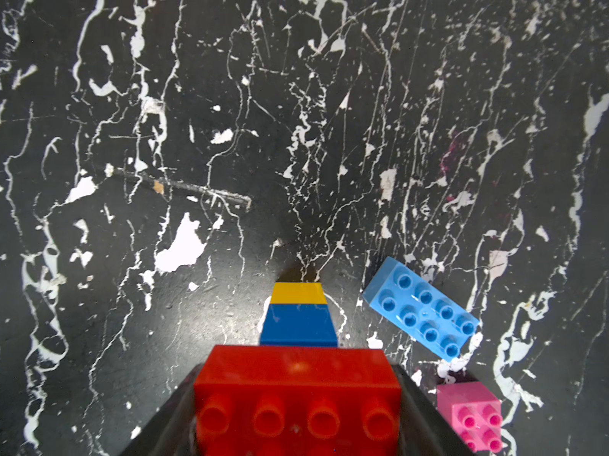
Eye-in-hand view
[request] If two balls were rolled at equal speed straight from the camera, one to the red brick at pixel column 293, row 367 and one to the light blue brick at pixel column 420, row 308, which object would be hit first, the red brick at pixel column 293, row 367 or the light blue brick at pixel column 420, row 308?
[reply] The red brick.
[request] For a grab at the centre of this view, which way should the robot correct to get the light blue brick at pixel column 420, row 308, left or right?
[reply] Right.
[request] If the light blue brick at pixel column 420, row 308 were moved farther out on its current side of the gripper, which way would it go in the image, right or left?
[reply] Right.
[request] Suppose a depth sensor's output is colored so far things are bright and near things are dark. Which of the red brick at pixel column 293, row 367 or the pink brick at pixel column 470, row 415 shows up brighter?
[reply] The pink brick.
[request] From the camera's view, is it untrue that the red brick at pixel column 293, row 367 is not to the left of the pink brick at pixel column 470, row 415?
[reply] Yes.
